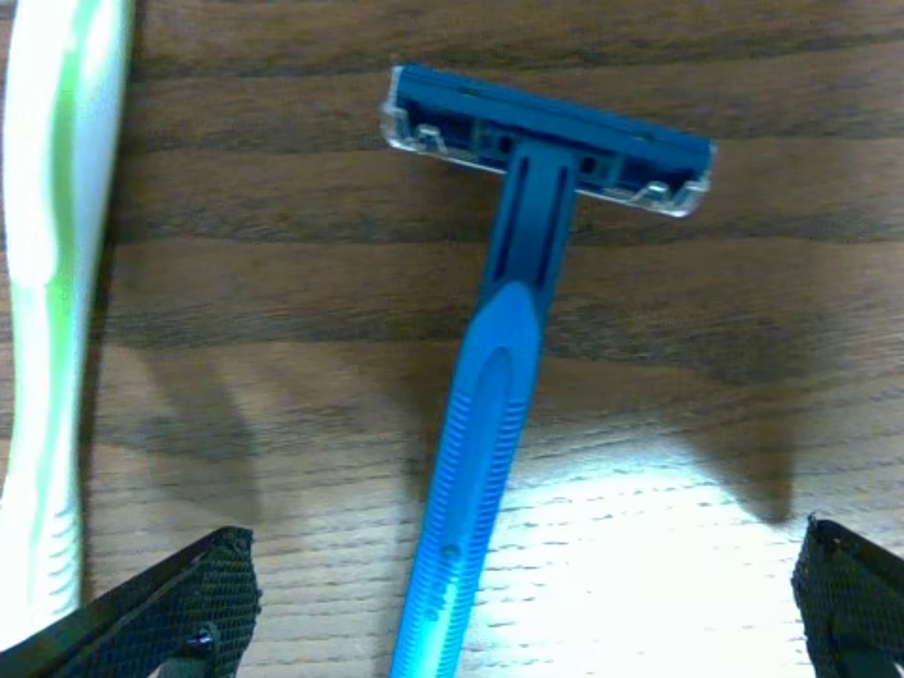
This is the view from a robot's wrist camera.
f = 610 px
find the forward offset of the green-and-white toothbrush at (51, 300) from the fingertips along the gripper's axis
Measure in meters.

0.007 metres

sideways move needed to align with the green-and-white toothbrush at (51, 300)?
(A) 0.063 metres right
(B) 0.063 metres left

(B) 0.063 metres left

Determine the lateral and vertical displacement of the end effector required to align it with the blue razor at (494, 358) in the gripper frame.
(A) 0.001 metres left / 0.037 metres up
(B) 0.001 metres left / 0.037 metres down

(A) 0.001 metres left / 0.037 metres up

